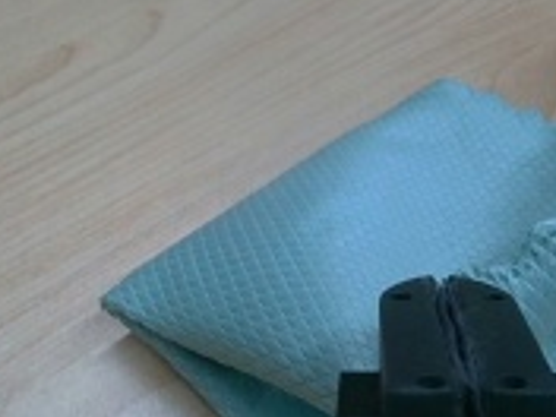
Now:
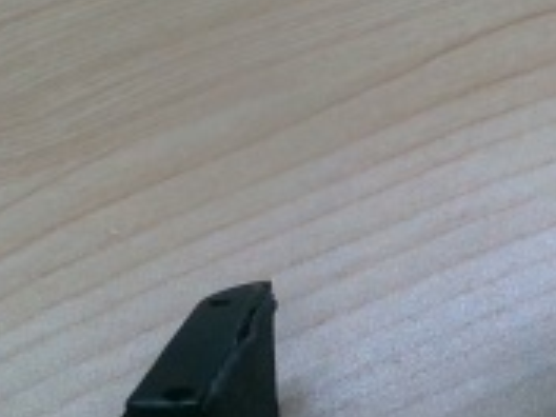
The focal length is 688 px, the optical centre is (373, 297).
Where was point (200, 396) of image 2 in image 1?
on the gripper
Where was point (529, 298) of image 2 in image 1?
out of view
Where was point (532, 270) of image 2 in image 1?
out of view
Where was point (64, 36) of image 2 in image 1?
out of view
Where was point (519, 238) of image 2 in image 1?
out of view
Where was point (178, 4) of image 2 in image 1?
out of view
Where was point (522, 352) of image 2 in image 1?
out of view
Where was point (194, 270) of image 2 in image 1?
out of view
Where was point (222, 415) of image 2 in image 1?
on the gripper
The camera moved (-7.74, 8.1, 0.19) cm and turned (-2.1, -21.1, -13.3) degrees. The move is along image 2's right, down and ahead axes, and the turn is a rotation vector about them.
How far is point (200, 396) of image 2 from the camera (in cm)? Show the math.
Match in image 1: it moves with the camera, so can't triangulate
Depth by eye ≈ 6.7 cm
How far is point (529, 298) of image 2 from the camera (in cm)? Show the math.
Match in image 1: out of view, so can't triangulate
Depth by eye ≈ 12.0 cm
